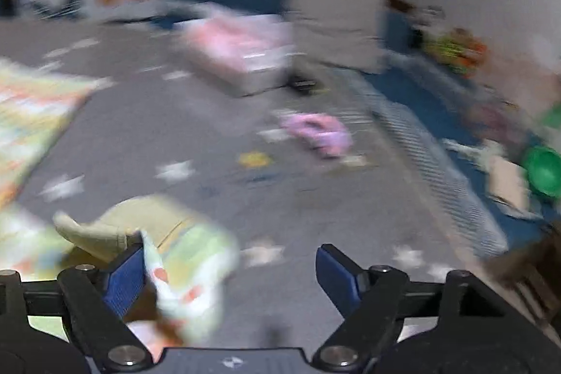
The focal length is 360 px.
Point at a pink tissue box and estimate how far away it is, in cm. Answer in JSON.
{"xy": [238, 55], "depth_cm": 40.8}
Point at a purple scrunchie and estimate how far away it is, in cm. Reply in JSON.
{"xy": [318, 128], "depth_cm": 39.1}
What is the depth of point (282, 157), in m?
0.34
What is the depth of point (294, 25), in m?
1.76
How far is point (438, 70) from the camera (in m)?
1.78
